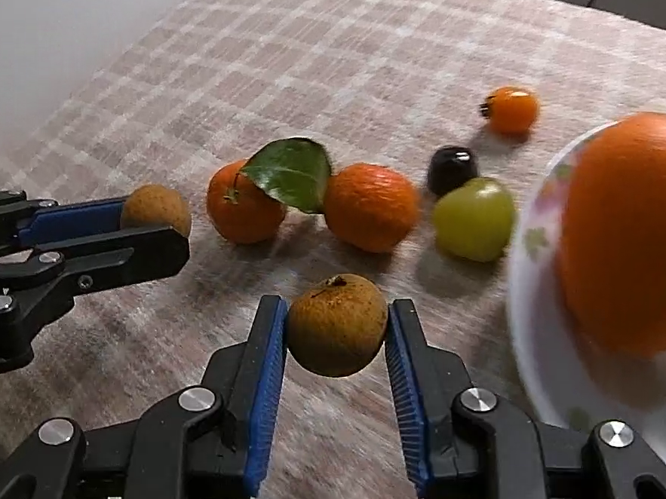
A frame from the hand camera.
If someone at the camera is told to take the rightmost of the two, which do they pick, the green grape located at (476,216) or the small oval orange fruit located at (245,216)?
The green grape.
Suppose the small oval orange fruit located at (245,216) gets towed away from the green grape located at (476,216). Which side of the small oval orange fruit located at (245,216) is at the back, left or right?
Right.
